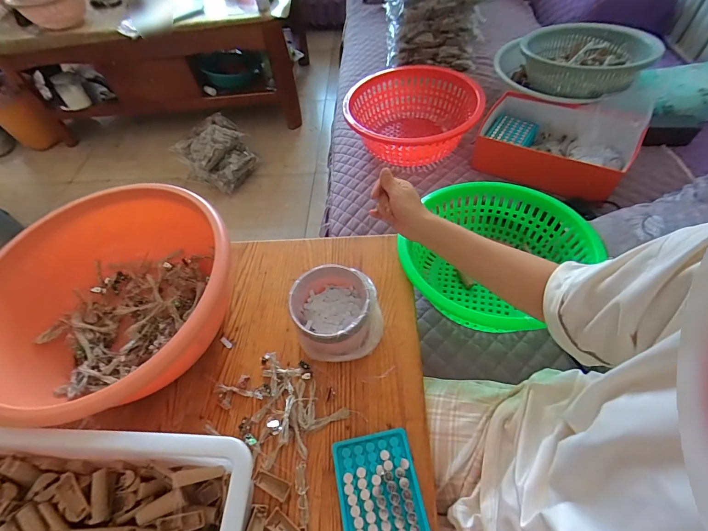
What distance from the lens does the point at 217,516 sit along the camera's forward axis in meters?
0.383

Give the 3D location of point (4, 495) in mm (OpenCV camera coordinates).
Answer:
(-389, 255, 385)

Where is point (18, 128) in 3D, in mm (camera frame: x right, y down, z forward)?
(-1669, -682, 1720)

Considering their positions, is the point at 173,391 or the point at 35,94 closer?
the point at 173,391

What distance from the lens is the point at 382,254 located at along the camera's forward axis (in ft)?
2.074

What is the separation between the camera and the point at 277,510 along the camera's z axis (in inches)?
16.58

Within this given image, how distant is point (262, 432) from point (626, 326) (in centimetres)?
43.8

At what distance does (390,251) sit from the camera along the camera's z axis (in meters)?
0.634

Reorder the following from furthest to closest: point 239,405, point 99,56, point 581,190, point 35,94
1. point 35,94
2. point 99,56
3. point 581,190
4. point 239,405

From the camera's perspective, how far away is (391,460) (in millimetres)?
432

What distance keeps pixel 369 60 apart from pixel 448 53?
29.1 cm

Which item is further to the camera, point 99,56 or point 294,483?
point 99,56

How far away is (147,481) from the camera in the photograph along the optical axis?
0.396 metres

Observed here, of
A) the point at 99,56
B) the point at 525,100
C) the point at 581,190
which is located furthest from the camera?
the point at 99,56

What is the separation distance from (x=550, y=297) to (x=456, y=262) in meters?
0.125

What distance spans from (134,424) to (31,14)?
202.0 cm

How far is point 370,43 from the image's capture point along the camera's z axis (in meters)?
1.306

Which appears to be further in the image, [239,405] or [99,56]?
[99,56]

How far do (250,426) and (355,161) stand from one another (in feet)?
2.222

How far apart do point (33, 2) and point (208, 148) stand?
1027mm

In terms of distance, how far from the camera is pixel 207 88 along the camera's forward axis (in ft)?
5.320

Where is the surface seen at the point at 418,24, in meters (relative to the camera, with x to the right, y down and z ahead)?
(0.190, -0.716, 1.025)

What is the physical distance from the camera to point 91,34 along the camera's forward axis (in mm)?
1384
